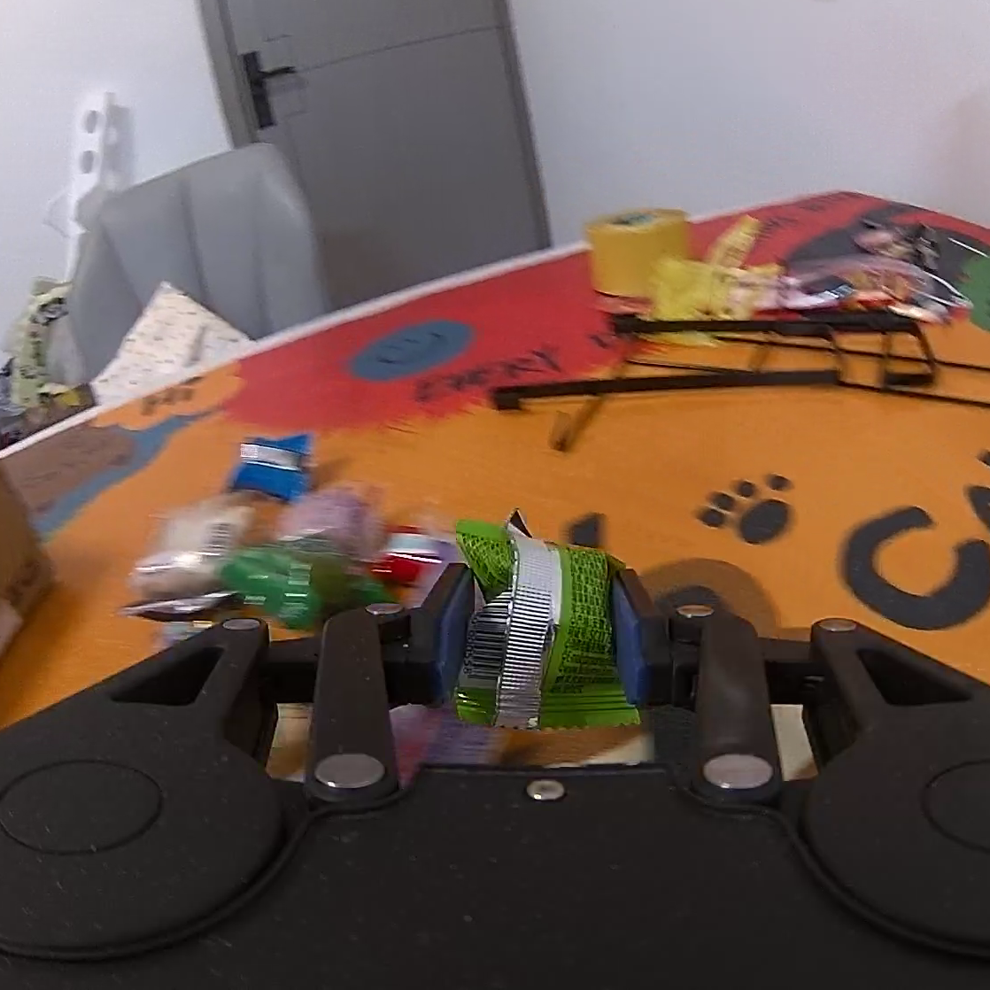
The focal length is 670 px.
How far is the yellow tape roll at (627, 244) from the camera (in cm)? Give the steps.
Physical size ≈ 7.6 cm
Edges: (591, 260), (689, 246)
Size in pixels = √((689 − 591)² + (260 − 246)²) = 99 px
Distance from the camera = focal length × physical size / size in pixels = 670 × 7.6 / 99 = 51.4 cm
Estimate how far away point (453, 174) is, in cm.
193.5
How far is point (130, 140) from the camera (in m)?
1.532
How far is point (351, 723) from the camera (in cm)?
6.5
